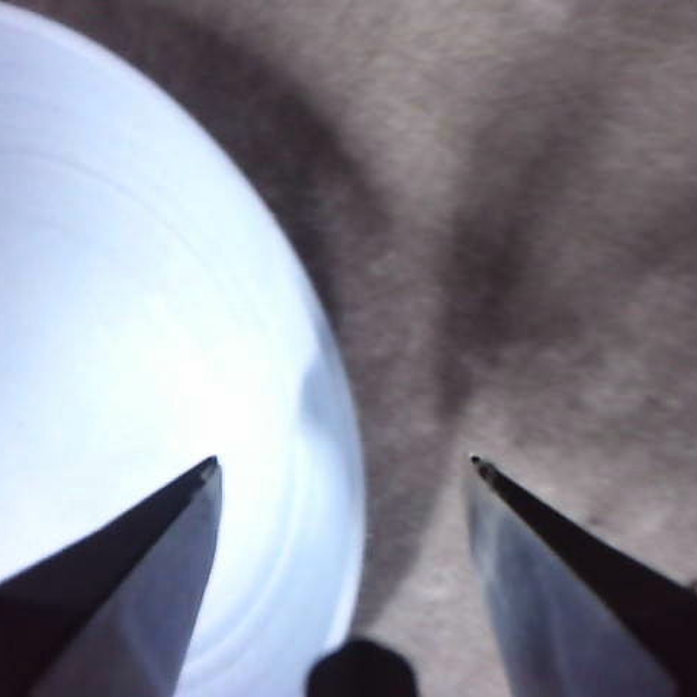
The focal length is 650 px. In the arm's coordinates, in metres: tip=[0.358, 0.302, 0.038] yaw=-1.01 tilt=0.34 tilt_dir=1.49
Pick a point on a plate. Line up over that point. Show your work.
Plate: pixel (67, 365)
Where the gripper would land: (354, 470)
Offset right in the image ≈ -0.081 m
Offset up in the image ≈ 0.013 m
Image right, in the arm's axes = (cos(yaw), sin(yaw)) = (cos(-1.01), sin(-1.01)) = (0.532, -0.847)
Image up, in the arm's axes = (-sin(yaw), cos(yaw)) = (0.847, 0.532)
Move = offset right × image right + offset up × image up = -0.081 × (0.532, -0.847) + 0.013 × (0.847, 0.532) = (-0.032, 0.076) m
New position = tip + move = (0.358, 0.302) + (-0.032, 0.076) = (0.326, 0.378) m
Distance to move = √((-0.032)² + 0.076²) = 0.082 m
Lined up to begin with (within 0.02 m)? 0.082 ≥ 0.02, so no
